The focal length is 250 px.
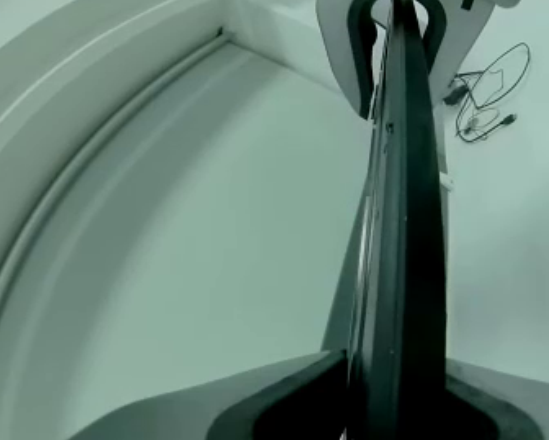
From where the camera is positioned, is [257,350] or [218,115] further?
[218,115]

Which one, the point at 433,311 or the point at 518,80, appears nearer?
the point at 433,311

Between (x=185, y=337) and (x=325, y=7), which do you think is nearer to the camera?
(x=325, y=7)

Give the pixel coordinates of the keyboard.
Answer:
(401, 226)

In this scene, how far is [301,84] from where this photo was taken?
1.01 metres

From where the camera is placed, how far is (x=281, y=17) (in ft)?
2.98

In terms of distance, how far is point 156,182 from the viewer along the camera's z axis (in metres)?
0.72

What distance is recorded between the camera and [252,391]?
0.240 ft

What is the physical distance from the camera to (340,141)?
88.5 cm

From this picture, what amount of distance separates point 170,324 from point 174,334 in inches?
0.91

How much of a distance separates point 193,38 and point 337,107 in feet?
2.23

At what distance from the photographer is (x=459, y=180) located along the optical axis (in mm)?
550

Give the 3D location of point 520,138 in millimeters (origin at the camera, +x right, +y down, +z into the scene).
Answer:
(542, -209, 368)

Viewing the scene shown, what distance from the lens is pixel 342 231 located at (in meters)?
0.71

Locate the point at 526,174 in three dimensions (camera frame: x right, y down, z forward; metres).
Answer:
(0.495, -0.107, 0.323)

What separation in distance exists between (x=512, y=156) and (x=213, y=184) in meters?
0.78

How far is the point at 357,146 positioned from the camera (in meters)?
0.89

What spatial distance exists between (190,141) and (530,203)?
90.7cm
